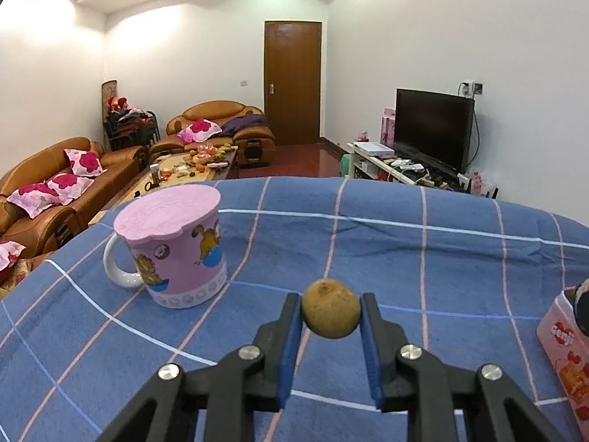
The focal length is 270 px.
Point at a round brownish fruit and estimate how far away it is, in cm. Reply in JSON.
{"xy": [329, 305], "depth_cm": 10.4}
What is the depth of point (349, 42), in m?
2.763
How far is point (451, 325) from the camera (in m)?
0.199
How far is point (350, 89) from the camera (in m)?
2.971
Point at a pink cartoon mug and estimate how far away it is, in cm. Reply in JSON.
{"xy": [170, 229], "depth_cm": 16.8}
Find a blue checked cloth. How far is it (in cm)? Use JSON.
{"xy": [465, 271], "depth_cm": 23.7}
